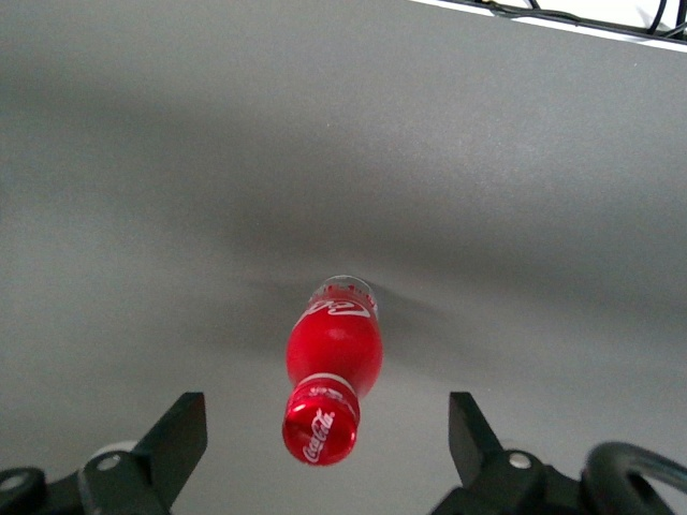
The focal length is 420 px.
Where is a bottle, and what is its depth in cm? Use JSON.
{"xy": [335, 353], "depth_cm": 18.2}
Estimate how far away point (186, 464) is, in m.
0.12
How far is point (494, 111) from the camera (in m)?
0.30
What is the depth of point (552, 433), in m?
0.33
